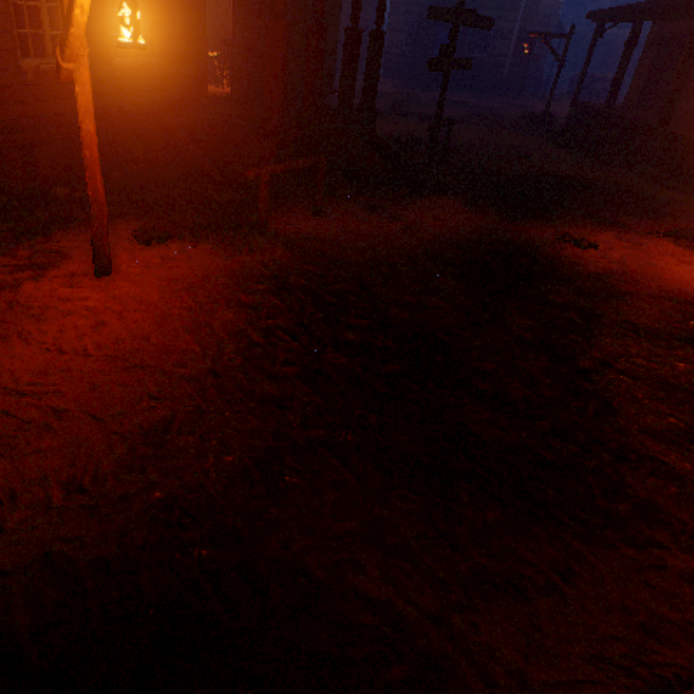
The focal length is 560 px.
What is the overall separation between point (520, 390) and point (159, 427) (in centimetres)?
324

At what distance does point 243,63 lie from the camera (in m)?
13.7

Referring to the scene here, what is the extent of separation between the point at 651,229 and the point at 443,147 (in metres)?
6.55

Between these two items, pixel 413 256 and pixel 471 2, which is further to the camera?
pixel 471 2

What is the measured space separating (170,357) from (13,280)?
2.60m

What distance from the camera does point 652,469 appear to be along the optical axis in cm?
455

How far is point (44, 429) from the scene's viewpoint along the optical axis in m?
3.89

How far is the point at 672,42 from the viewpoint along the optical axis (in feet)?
72.9

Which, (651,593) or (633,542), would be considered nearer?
(651,593)

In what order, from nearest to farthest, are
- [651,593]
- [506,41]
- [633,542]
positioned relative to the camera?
[651,593]
[633,542]
[506,41]

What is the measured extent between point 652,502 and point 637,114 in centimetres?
1966

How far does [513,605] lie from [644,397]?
316 cm

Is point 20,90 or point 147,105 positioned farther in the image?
point 147,105

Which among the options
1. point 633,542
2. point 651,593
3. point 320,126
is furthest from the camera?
point 320,126

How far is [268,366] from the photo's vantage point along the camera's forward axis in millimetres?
5167

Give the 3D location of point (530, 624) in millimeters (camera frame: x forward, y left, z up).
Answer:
(3047, -992, -1538)

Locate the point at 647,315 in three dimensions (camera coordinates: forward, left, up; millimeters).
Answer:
(7465, -3594, 306)

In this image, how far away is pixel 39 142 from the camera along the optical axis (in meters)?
8.81

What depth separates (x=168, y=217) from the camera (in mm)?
8727

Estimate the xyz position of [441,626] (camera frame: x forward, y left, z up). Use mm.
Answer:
(2937, -500, -1520)

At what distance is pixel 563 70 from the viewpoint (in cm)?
5018

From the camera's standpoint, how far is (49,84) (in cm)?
868

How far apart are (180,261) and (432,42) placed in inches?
1391
